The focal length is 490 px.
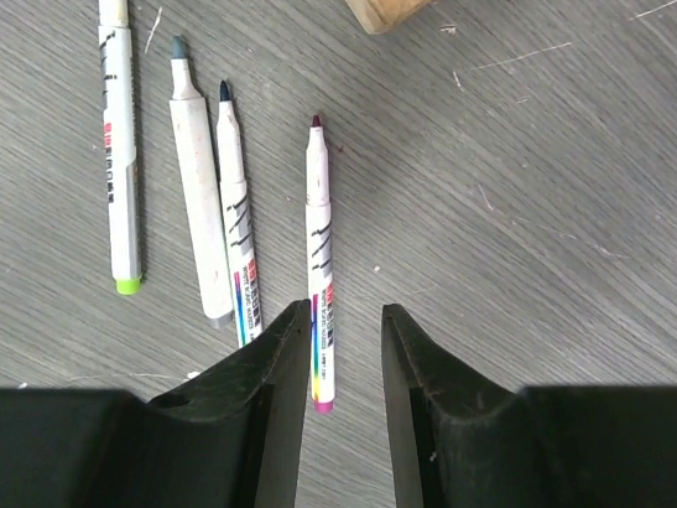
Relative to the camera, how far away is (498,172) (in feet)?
0.633

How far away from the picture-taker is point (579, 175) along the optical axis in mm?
194

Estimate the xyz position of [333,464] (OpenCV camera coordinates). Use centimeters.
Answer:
(-0.2, 10.8, 24.9)

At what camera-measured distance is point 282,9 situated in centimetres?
16.9

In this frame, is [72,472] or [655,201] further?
[655,201]

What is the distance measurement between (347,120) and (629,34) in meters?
0.109

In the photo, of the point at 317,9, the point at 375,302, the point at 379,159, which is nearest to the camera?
the point at 317,9

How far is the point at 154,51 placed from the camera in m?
0.173

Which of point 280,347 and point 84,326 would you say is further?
point 84,326

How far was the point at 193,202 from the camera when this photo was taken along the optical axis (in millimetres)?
186

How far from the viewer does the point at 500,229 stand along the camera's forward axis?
0.202m

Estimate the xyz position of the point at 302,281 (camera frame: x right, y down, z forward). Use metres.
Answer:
(-0.015, 0.012, 0.209)

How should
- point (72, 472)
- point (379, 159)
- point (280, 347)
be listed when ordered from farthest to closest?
point (379, 159) > point (280, 347) > point (72, 472)

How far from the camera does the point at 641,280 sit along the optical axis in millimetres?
214

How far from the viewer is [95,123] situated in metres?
0.182

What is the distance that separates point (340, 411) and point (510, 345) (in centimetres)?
8.7

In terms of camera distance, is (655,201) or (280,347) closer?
(280,347)

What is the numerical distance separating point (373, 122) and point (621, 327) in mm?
152

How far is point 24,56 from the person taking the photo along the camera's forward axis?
17.3cm

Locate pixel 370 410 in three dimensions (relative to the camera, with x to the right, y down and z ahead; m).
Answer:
(0.016, 0.076, 0.237)

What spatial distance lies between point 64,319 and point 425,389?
188mm

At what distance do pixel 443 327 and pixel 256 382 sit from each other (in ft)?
0.488

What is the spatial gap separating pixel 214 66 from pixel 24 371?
0.532 ft
